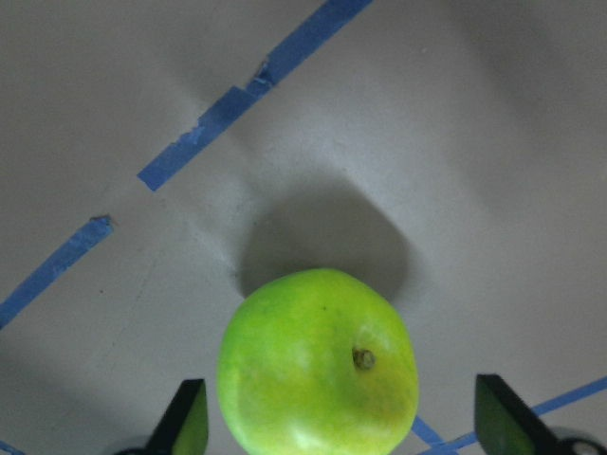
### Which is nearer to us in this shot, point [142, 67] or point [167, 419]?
point [167, 419]

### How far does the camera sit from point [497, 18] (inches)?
6

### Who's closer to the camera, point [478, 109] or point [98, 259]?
point [478, 109]

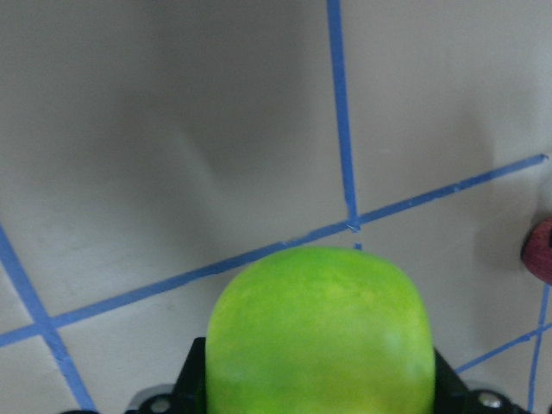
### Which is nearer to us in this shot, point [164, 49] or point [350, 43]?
point [164, 49]

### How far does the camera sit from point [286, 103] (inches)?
11

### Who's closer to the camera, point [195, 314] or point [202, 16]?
point [202, 16]

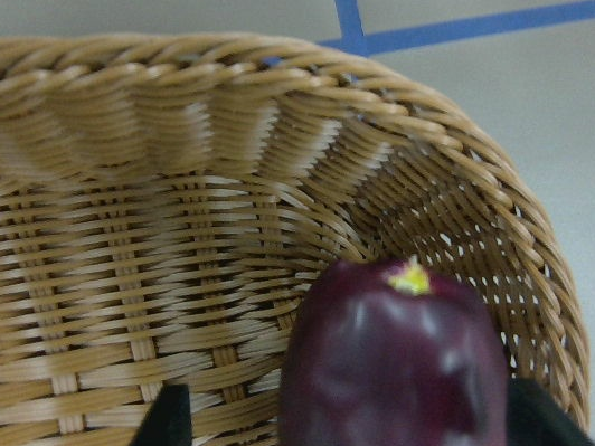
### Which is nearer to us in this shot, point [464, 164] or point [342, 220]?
point [464, 164]

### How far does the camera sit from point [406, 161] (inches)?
7

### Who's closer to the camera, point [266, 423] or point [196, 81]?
point [196, 81]

